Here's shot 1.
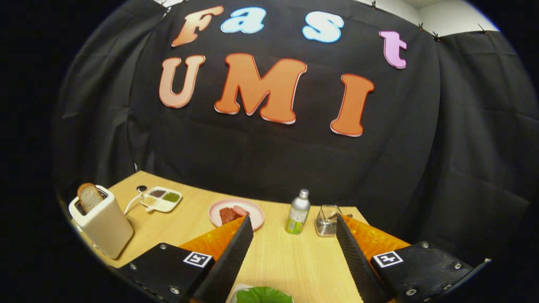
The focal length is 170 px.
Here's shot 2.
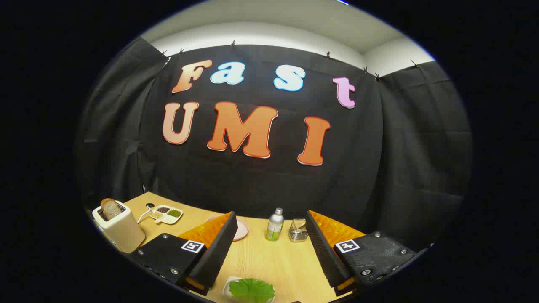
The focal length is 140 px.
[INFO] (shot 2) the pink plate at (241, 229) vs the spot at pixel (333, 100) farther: The spot at pixel (333, 100)
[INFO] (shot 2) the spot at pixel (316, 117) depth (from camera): 758 millimetres
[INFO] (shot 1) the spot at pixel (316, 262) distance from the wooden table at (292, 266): 67 millimetres
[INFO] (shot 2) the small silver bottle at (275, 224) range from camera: 455 millimetres
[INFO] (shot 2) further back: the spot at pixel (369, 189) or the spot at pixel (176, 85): The spot at pixel (369, 189)
